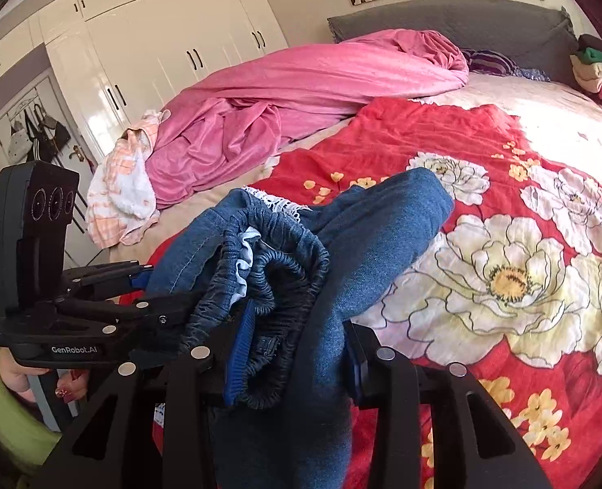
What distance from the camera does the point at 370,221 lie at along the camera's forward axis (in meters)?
0.137

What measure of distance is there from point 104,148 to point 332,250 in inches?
87.94

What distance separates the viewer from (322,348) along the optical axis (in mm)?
92

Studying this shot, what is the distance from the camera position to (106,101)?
1288 mm

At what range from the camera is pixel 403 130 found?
442mm

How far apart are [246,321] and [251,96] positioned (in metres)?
0.640

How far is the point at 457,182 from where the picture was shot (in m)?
0.242

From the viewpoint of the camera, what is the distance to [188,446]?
37mm

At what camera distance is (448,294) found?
159mm

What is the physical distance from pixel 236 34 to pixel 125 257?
2.567m

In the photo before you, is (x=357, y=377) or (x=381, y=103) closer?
(x=357, y=377)

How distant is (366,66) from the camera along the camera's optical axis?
554 millimetres

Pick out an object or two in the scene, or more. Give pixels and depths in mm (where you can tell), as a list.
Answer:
- green sleeve (5, 416)
- pink blanket (293, 98): 573 mm

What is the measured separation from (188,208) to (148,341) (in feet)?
1.465

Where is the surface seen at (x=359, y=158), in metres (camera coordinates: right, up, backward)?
(0.086, 0.126, -0.343)

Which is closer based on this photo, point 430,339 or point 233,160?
point 430,339

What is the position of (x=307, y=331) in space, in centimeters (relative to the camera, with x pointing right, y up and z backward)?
(0.3, -3.8, -10.5)
